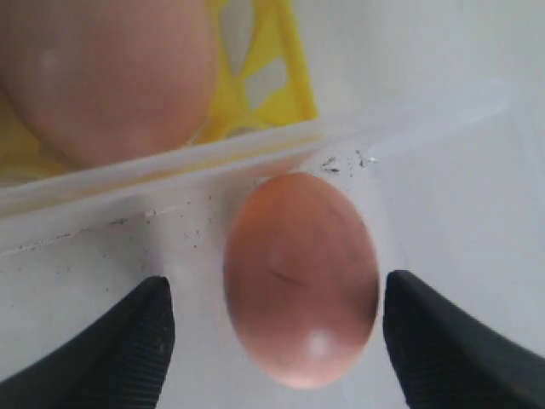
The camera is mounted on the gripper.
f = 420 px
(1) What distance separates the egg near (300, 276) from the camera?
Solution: 3.9in, roughly.
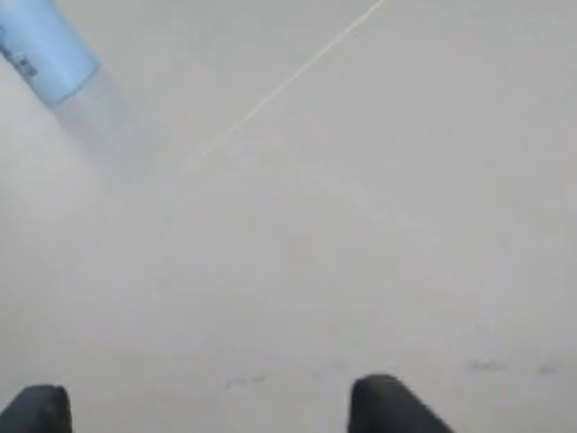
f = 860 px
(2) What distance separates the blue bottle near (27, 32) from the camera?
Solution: 40.4in, roughly.
